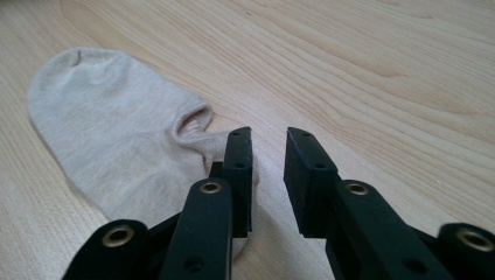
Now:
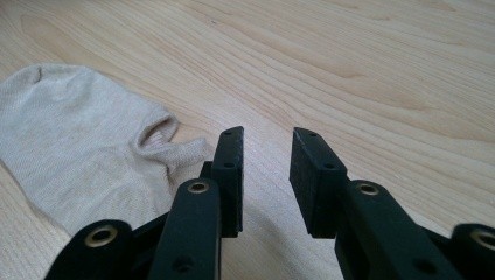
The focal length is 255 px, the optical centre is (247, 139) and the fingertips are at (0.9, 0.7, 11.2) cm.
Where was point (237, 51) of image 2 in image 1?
[272, 43]
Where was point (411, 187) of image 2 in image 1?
[454, 195]
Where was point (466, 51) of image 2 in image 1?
out of view
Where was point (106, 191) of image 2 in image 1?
[143, 177]
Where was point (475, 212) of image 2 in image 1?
out of view
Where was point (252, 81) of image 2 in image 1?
[288, 75]
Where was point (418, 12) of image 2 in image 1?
[464, 10]
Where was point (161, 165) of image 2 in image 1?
[198, 154]
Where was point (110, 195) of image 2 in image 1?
[147, 180]
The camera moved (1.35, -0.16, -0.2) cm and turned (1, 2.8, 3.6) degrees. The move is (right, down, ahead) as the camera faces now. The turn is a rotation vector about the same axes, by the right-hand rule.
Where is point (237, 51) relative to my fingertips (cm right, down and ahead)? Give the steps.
Same point in image 1: (272, 43)
Lens distortion: small
With the camera's turn undone = (272, 43) rotated by (-1, -2.8, -3.6) degrees = (253, 47)
Shift in x = 253 - 237 = 16 px
Pixels from centre = 253 - 247 = 6 px
Depth = (focal length * move right - pixels from centre * move ahead) / shift = (255 * 1.35 - 6 * (-0.2)) / 16 = (344.25 - (-1.2)) / 16 = 345.45 / 16 = 21.6 cm
Right of the camera: about -0.8 cm
Down from the camera: about -7.6 cm
Offset = (right, down, depth) - fingertips = (-0.8, -7.6, 21.6) - (0.9, 0.7, 11.2) = (-1.7, -8.3, 10.4) cm
Would closing now pinch that exact spot? no
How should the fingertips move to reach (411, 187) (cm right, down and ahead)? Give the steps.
Same point in image 1: (454, 195)
Lens distortion: small
With the camera's turn undone = (454, 195) rotated by (-1, -2.8, -3.6) degrees = (438, 185)
Shift in x = 438 - 411 = 27 px
Pixels from centre = 438 - 247 = 191 px
Depth = (focal length * move right - pixels from centre * move ahead) / shift = (255 * 1.35 - 191 * (-0.2)) / 27 = (344.25 - (-38.2)) / 27 = 382.45 / 27 = 14.2 cm
Right of the camera = (x - centre x) * depth / focal length = (411 - 247) * 14.2 / 255 = 9.1 cm
Down from the camera = (y - centre y) * depth / focal length = (187 - 139) * 14.2 / 255 = 2.7 cm
Offset = (right, down, depth) - fingertips = (9.1, 2.7, 14.2) - (0.9, 0.7, 11.2) = (8.2, 2.0, 3.0) cm
Would closing now pinch that exact spot? no
